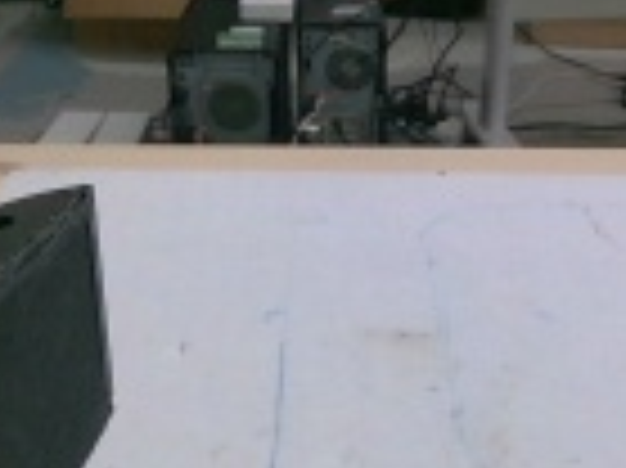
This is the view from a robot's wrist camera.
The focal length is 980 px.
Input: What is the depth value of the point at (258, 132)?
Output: 152.0 cm
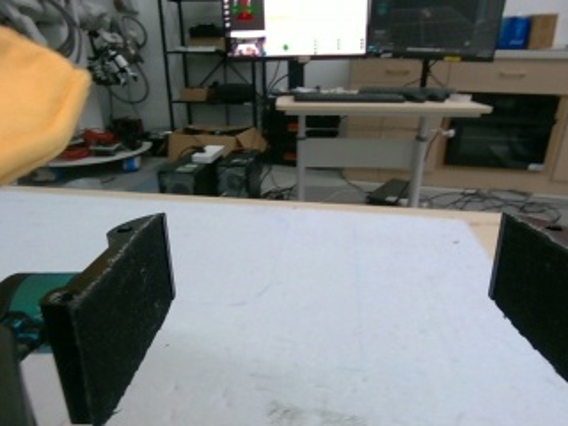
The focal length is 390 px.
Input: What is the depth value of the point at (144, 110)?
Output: 315.2 cm
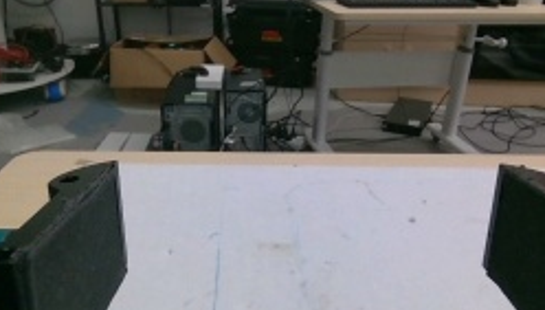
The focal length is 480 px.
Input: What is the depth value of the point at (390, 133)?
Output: 225.1 cm
